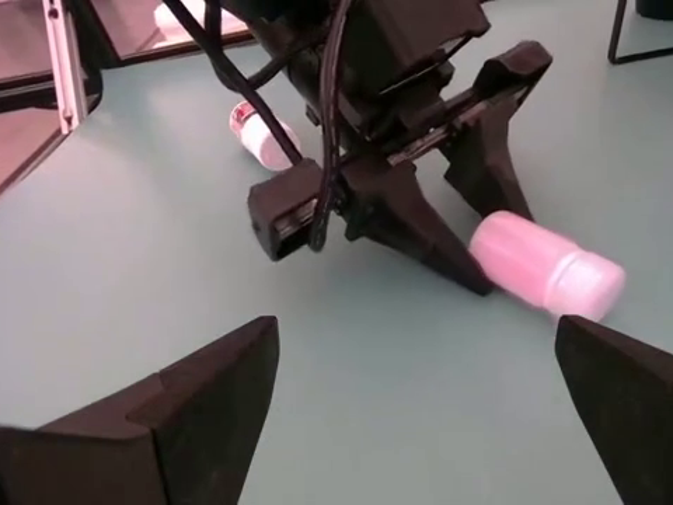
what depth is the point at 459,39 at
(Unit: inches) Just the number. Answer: 6.9
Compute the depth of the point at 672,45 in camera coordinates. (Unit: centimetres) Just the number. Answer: 37.5
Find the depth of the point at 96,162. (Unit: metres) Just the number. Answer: 0.418
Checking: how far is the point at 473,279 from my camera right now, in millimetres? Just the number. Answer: 213
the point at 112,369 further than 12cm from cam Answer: yes
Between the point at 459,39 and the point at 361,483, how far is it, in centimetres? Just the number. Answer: 17.5
